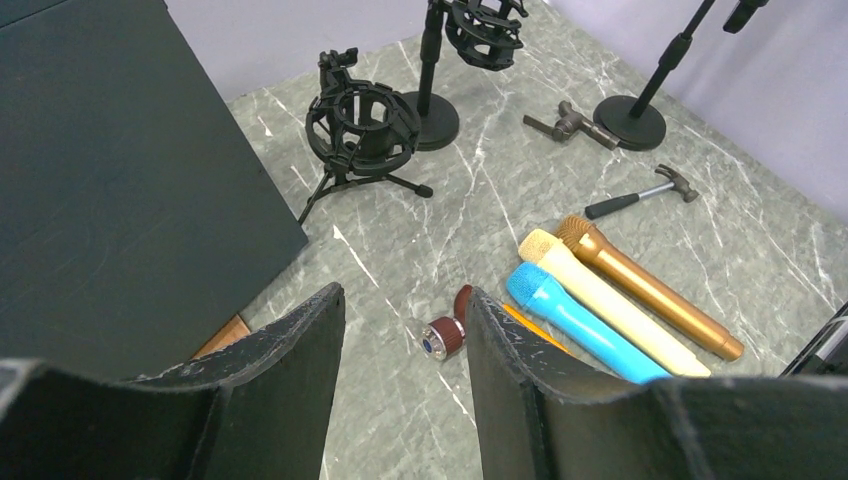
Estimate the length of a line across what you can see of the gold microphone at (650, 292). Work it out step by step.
Physical size ~ 23.3 cm
Opposite edges: (562, 223), (735, 359)
Apparent size = sqrt((735 - 562)**2 + (359 - 223)**2) = 220 px
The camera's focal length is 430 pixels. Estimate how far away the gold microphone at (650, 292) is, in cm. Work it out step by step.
Distance from the camera = focal length * physical size / apparent size = 430 * 23.3 / 220 = 45.5 cm
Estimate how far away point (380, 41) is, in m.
0.710
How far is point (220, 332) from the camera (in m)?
0.427
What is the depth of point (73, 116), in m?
0.284
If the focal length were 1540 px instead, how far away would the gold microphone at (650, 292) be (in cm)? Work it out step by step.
Distance from the camera = focal length * physical size / apparent size = 1540 * 23.3 / 220 = 163.1 cm
